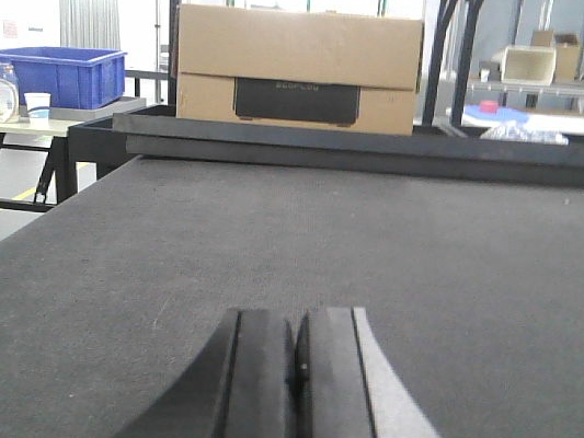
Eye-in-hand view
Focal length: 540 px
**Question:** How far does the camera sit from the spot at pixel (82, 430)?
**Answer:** About 0.334 m

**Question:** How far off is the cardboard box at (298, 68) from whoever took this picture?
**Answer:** About 1.017 m

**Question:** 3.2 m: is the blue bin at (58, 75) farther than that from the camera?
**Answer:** No

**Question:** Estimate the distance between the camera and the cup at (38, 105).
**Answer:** About 1.534 m

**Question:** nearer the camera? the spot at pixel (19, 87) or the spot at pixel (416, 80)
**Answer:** The spot at pixel (416, 80)

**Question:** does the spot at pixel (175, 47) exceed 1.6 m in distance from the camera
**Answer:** No

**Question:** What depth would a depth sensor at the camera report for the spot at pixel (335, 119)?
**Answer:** About 1.043 m

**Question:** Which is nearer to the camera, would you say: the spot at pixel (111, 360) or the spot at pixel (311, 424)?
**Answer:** The spot at pixel (311, 424)

